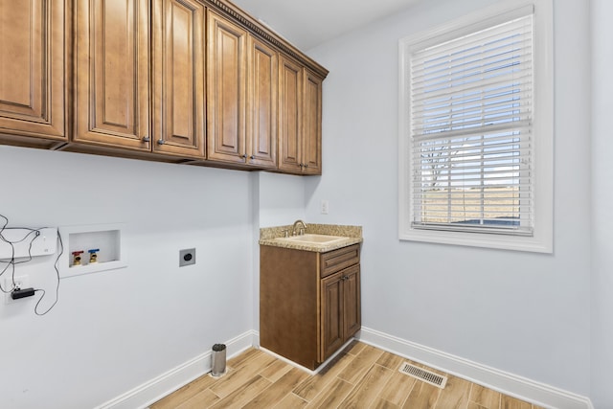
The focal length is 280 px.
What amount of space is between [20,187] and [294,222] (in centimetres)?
196

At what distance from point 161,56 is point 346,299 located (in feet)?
6.88

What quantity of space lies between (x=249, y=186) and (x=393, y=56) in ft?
5.42

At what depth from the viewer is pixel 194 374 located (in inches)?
79.8

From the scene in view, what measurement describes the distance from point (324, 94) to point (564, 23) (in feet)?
5.80

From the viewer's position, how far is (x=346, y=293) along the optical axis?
2.34 m

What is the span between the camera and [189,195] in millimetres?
2035

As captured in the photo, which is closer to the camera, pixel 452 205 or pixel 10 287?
pixel 10 287

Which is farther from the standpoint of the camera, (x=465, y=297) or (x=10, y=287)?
(x=465, y=297)

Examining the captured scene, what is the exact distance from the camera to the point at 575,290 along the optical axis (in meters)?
1.70

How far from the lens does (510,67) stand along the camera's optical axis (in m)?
1.88

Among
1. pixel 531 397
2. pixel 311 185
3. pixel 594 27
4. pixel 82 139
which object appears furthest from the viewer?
pixel 311 185

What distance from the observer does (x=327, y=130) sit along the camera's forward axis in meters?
2.77

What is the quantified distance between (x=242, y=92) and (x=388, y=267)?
1.82 meters

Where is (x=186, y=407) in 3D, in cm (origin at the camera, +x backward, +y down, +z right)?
(-175, 127, -75)

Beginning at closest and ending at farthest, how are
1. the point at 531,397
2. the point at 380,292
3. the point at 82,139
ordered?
the point at 82,139
the point at 531,397
the point at 380,292

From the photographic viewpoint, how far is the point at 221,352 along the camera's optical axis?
81.7 inches

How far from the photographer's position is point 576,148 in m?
1.67

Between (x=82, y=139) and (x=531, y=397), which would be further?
(x=531, y=397)

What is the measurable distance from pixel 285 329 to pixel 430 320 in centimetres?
115

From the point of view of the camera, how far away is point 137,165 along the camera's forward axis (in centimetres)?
175

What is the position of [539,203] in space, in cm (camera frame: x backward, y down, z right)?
(-178, -1, 148)

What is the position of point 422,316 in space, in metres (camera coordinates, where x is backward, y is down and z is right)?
(-2.25, 0.90, 0.93)
